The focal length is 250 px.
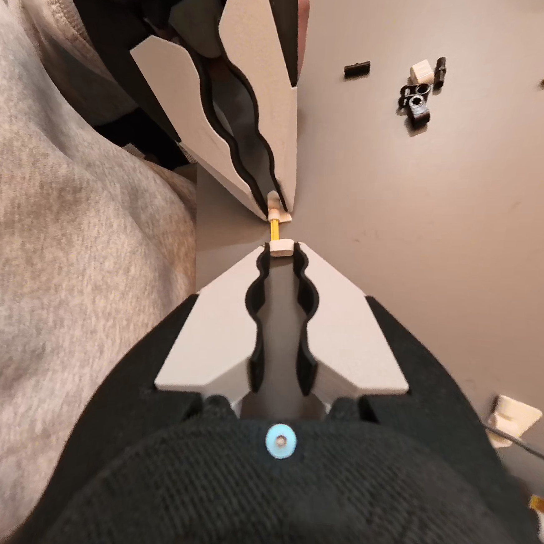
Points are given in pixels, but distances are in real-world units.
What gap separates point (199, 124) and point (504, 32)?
174 millimetres

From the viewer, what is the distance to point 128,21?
10.8 cm

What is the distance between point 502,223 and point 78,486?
0.575ft

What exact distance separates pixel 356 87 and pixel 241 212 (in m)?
0.110

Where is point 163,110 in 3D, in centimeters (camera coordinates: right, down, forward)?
(-5.4, -8.0, 12.6)

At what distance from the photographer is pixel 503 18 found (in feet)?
0.432

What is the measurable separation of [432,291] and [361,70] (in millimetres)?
144

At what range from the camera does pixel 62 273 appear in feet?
0.479

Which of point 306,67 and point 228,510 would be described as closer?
point 228,510

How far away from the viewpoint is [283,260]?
15.7 centimetres

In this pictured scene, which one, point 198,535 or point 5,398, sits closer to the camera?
point 198,535

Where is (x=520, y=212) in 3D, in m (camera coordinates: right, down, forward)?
(0.119, -0.029, 0.115)

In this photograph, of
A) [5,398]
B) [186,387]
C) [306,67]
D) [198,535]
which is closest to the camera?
[198,535]

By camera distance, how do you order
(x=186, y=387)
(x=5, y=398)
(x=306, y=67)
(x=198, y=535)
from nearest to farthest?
(x=198, y=535)
(x=186, y=387)
(x=5, y=398)
(x=306, y=67)

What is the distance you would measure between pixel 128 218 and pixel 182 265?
5.3cm

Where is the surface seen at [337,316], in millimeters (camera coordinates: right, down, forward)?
(22, 15, 84)

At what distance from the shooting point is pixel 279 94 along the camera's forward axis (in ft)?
0.392

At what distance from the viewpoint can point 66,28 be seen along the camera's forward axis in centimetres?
18.3

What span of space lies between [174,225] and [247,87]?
12.6 cm

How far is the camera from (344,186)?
0.150 meters

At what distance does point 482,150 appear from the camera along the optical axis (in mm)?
126

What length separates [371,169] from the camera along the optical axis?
0.479 feet

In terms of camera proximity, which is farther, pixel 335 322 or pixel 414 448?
pixel 335 322
